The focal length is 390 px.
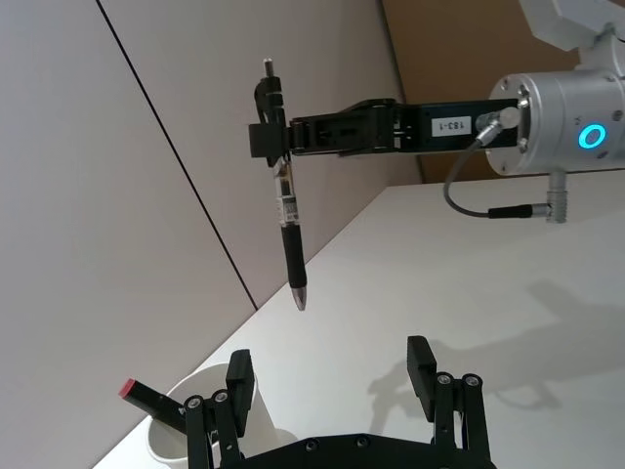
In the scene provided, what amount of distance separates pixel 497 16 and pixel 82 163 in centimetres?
70.5

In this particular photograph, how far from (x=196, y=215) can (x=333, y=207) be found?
0.284 meters

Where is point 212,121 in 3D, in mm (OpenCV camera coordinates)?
(-141, -148, 530)

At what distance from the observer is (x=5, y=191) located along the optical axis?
364mm

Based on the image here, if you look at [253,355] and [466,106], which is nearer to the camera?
[466,106]

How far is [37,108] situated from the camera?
15.01 inches

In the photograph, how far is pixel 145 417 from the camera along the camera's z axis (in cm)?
46.5

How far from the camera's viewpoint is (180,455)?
0.290 m

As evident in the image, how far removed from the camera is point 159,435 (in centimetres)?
28.6

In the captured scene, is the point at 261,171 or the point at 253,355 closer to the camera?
the point at 253,355

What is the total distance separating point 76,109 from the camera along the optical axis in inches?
16.02

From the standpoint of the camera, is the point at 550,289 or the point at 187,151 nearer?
the point at 550,289

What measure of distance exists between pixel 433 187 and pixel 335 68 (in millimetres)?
305

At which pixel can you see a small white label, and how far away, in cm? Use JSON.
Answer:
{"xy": [447, 124], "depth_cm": 20.4}

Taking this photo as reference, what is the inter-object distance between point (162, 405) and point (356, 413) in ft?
0.602

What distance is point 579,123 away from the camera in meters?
0.195

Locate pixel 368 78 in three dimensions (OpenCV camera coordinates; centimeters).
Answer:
(11.1, -30.8, 78.9)

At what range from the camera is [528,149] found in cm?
20.2
